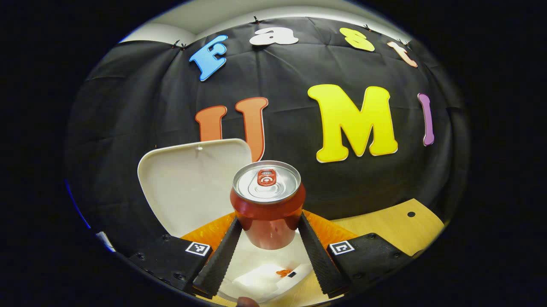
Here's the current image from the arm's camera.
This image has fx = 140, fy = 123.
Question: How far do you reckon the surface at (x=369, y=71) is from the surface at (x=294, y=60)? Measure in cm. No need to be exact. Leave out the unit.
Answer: 31

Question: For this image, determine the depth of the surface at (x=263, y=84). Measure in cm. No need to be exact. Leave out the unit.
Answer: 43

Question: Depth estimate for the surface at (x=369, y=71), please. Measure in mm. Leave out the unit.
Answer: 340

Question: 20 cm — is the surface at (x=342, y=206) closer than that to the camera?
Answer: No

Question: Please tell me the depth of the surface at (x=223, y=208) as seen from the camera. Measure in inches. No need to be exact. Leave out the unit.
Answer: 7

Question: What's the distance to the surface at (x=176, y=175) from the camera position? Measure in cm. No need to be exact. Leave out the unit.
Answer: 13

